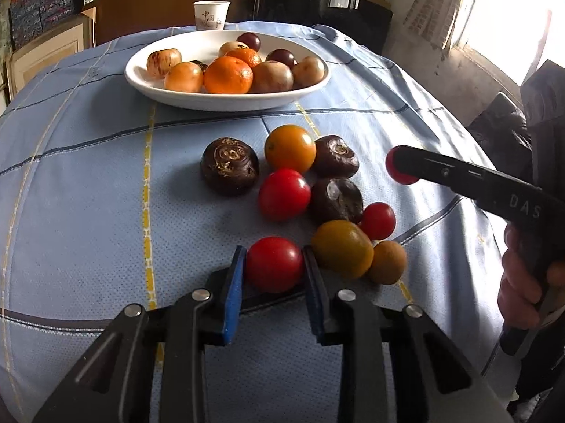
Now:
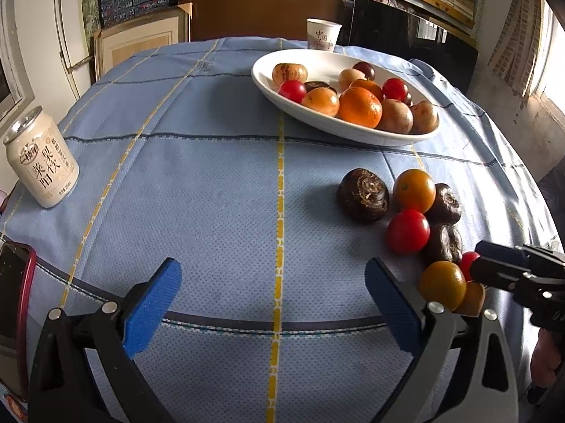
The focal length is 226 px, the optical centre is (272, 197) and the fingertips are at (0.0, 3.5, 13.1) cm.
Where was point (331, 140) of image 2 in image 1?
[202, 116]
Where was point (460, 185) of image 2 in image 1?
[361, 134]
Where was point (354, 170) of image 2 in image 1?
[213, 142]
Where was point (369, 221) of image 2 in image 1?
[238, 192]
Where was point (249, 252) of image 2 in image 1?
[120, 249]
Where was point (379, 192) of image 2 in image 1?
[242, 158]
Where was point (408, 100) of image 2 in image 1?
[290, 59]
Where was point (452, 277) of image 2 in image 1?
[347, 238]
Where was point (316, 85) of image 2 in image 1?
[181, 64]
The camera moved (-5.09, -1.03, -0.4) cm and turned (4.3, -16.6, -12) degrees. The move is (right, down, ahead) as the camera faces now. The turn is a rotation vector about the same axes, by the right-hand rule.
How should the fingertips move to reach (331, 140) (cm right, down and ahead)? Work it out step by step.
In image 1: (202, 116)
Lens distortion: too large to triangulate
Estimated depth ≈ 22.0 cm
Right of the camera ≈ 6.0 cm
Down from the camera ≈ -5.9 cm
From the fingertips = (right, down, depth) - fingertips = (6.0, -5.9, 22.0) - (0.0, 3.5, 13.1) = (6.0, -9.4, 8.9) cm
Between the fingers? no
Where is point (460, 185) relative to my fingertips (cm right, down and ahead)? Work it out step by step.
In image 1: (361, 134)
Lens distortion: too large to triangulate
Estimated depth ≈ 19.9 cm
Right of the camera ≈ 22.2 cm
Down from the camera ≈ -1.5 cm
From the fingertips = (right, down, depth) - fingertips = (22.2, -1.5, 19.9) - (0.0, 3.5, 13.1) = (22.2, -5.0, 6.8) cm
Between the fingers? no
